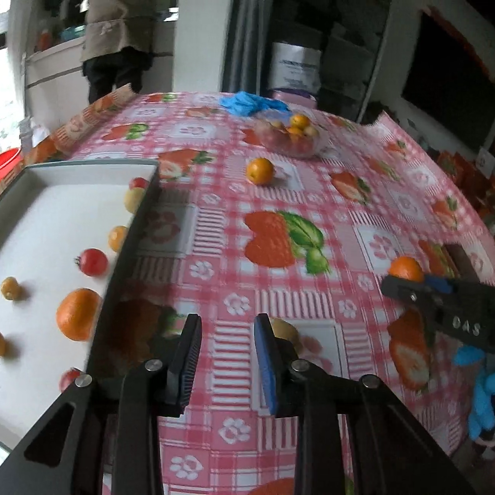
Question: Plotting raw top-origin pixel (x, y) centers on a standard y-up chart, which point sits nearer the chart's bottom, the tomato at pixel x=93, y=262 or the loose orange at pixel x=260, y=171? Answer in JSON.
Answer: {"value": "the loose orange"}

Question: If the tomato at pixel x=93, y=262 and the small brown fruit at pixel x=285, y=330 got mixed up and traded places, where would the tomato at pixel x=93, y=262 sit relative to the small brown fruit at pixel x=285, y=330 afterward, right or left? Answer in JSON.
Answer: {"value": "right"}

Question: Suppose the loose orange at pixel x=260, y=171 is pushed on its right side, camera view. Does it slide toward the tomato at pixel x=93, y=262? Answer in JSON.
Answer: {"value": "yes"}

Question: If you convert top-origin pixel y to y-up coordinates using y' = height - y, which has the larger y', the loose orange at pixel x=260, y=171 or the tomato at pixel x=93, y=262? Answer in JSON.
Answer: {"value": "the loose orange"}

